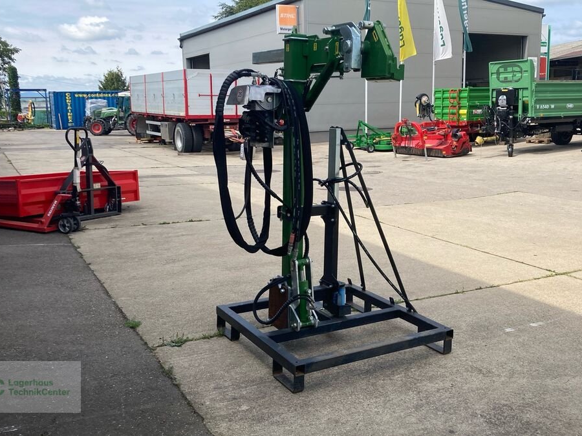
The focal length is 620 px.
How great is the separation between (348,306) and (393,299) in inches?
17.5

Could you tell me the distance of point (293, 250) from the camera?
379cm

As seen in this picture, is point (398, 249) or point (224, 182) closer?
point (224, 182)

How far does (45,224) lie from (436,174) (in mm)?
8524

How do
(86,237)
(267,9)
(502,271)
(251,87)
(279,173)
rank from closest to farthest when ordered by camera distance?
(251,87)
(502,271)
(86,237)
(279,173)
(267,9)

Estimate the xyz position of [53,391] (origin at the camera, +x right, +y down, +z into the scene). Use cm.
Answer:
(-130, 95, 344)

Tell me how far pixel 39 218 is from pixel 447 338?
613cm

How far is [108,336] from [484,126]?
17362mm

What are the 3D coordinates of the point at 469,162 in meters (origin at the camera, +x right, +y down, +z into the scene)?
(4.59, -1.43, 15.66)

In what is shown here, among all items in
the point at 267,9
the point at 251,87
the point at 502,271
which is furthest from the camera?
the point at 267,9

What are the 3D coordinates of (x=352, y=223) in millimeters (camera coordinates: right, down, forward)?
(415, 39, 4166)

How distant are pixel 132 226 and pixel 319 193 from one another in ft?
12.3

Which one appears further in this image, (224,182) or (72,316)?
(72,316)

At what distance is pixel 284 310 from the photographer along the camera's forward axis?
394 cm

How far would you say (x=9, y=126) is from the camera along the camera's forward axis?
130ft

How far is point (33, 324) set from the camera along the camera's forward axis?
447 centimetres

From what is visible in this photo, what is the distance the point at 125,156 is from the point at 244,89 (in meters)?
16.7

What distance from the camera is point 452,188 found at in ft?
36.6

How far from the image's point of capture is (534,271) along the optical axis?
5.67 m

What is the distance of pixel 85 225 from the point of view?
804cm

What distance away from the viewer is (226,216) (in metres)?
3.64

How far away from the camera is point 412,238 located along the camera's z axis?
7.19 m

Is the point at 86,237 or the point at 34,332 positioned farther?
the point at 86,237
